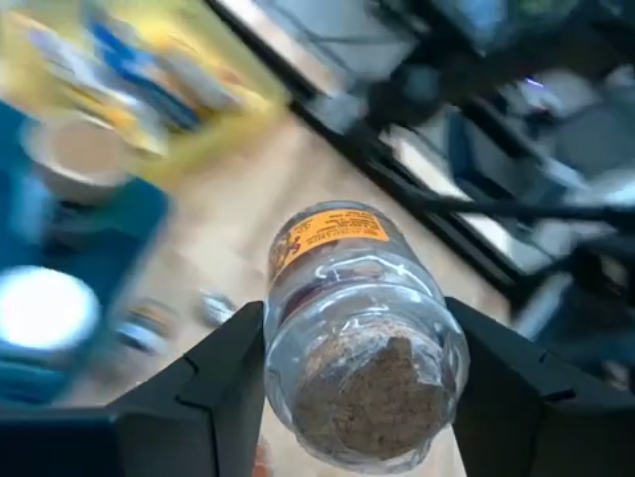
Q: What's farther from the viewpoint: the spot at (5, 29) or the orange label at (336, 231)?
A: The spot at (5, 29), by depth.
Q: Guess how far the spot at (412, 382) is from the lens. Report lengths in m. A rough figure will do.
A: About 0.07 meters.
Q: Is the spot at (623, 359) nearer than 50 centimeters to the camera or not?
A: yes
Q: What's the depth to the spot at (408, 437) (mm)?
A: It's roughly 73 millimeters from the lens.
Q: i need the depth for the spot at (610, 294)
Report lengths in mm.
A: Roughly 244 millimeters from the viewpoint.
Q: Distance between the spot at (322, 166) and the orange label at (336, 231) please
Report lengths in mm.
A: ~522 millimeters
